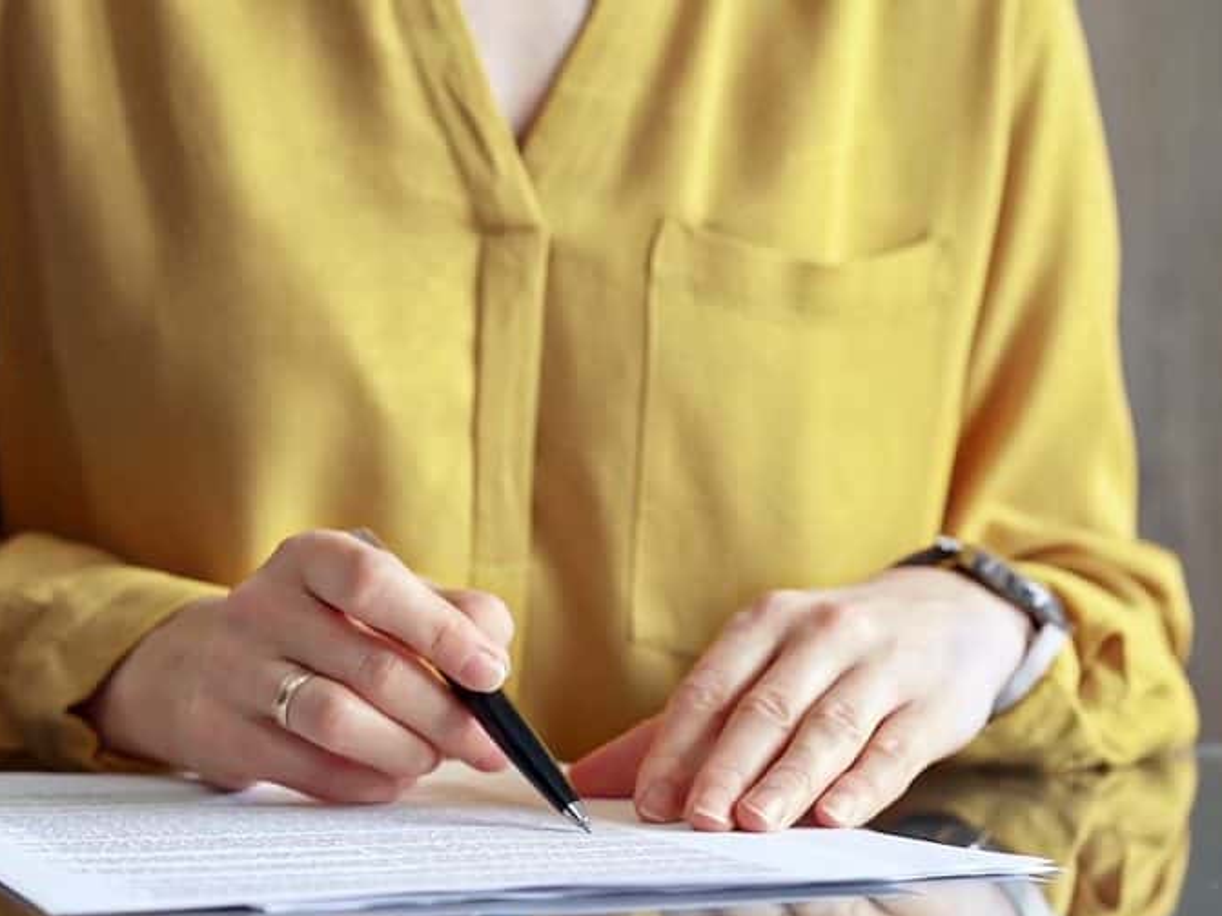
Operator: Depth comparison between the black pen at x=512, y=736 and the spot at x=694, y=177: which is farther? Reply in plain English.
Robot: The spot at x=694, y=177 is further away.
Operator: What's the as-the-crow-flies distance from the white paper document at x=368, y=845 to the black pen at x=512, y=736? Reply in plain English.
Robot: Best guess: 0.3 ft.
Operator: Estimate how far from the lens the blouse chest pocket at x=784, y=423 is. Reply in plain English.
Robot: Looks like 4.7 ft.
